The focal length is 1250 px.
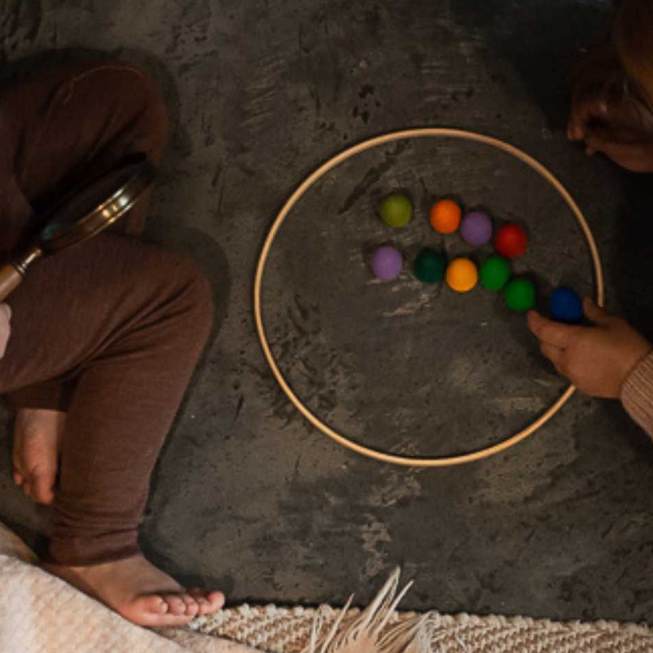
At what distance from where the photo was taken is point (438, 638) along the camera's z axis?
3.79ft

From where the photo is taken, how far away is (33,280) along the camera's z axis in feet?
3.53

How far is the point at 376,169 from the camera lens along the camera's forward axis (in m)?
1.16

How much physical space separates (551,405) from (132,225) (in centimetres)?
42

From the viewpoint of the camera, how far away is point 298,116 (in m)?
1.17

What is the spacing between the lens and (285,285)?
1.17 meters

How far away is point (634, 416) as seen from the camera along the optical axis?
3.47ft

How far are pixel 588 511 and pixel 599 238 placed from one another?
25 cm

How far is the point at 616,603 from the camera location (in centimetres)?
115

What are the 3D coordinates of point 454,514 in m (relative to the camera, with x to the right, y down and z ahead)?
(0.12, 0.17, 1.16)

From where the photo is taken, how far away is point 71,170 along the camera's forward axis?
113 centimetres

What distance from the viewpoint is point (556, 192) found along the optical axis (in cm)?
114

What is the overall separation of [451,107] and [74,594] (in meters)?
0.55

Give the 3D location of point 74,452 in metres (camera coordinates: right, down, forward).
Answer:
(-0.22, 0.11, 1.14)

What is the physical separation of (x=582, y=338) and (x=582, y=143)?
0.19 meters

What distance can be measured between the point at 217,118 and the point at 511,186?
285 millimetres

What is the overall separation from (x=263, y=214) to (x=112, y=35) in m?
0.22

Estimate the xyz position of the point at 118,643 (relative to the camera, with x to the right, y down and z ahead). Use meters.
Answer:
(-0.18, 0.27, 1.12)
